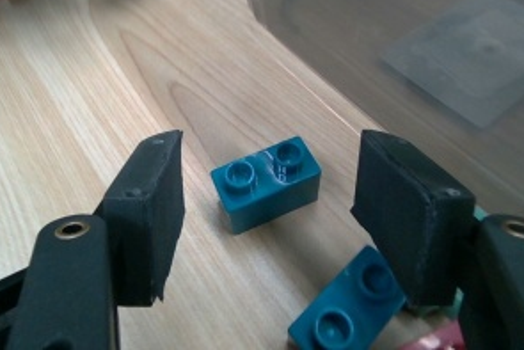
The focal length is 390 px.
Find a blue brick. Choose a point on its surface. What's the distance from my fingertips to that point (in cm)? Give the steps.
Where the fingertips would meet: pixel (269, 159), depth ≈ 11.2 cm
Blue brick: pixel (267, 183), depth ≈ 11.6 cm
Ahead = object depth - fingertip depth = 11.6 - 11.2 = 0.4 cm
Right of the fingertips ≈ 0.0 cm
Down from the fingertips ≈ 0.8 cm
Total distance = sqrt(ahead^2 + right^2 + down^2) = sqrt(0.4^2 + 0.0^2 + 0.8^2) = 0.9 cm
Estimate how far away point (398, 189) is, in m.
0.078
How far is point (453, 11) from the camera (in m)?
0.176
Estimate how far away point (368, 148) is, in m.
0.090
